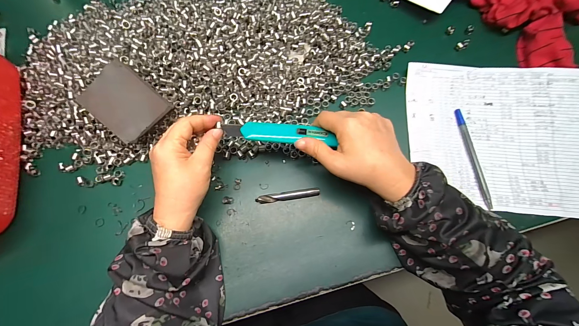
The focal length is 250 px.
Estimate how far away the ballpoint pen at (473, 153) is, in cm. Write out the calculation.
Opposite edges: (456, 109), (490, 209)
Real size parallel to the image plane ≈ 14.0 cm
Apparent size = sqrt((490 - 456)^2 + (209 - 109)^2) = 106 px
Depth = focal length * real size / apparent size = 250 * 14.0 / 106 = 33.0 cm
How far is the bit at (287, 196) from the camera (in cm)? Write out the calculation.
Opposite edges: (255, 200), (319, 191)
Real size parallel to the image plane ≈ 8.2 cm
Apparent size = sqrt((319 - 255)^2 + (200 - 191)^2) = 65 px
Depth = focal length * real size / apparent size = 250 * 8.2 / 65 = 31.5 cm
